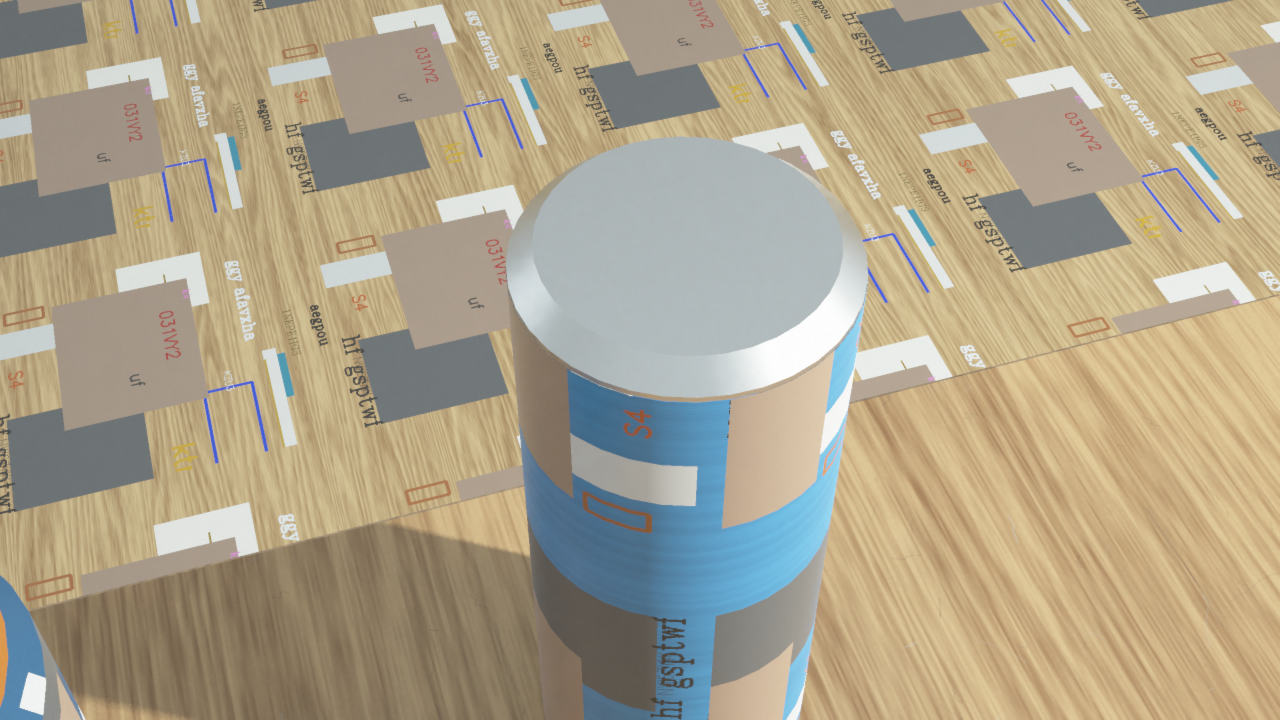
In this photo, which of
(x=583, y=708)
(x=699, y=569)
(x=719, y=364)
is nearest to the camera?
(x=719, y=364)

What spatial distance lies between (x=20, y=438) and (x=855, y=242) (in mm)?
1149

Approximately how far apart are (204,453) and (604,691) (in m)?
1.021

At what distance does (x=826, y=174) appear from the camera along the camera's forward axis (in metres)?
1.462

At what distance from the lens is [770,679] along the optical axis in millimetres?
287

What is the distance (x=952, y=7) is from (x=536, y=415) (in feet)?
4.826

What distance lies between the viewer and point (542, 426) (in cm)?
24.0

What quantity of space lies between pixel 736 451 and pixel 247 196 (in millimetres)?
1276

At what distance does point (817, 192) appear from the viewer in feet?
0.786

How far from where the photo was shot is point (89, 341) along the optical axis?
4.352 feet

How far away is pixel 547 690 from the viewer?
31.0 centimetres

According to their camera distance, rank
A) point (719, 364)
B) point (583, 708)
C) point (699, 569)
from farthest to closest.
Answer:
point (583, 708) → point (699, 569) → point (719, 364)

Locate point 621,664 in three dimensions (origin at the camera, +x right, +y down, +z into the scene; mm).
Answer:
(-3, 52, 275)

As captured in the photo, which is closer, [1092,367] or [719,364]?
[719,364]

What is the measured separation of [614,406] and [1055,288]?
120.2cm

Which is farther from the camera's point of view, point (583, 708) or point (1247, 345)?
point (1247, 345)

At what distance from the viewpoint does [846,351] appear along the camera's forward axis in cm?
23.1

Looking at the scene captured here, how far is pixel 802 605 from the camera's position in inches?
10.91

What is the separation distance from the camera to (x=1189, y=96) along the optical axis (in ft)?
5.038

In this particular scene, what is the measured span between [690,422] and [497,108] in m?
1.330

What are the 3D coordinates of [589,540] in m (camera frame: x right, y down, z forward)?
(-0.008, 0.028, 0.252)

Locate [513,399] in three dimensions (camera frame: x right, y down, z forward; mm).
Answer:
(-101, 32, 1287)
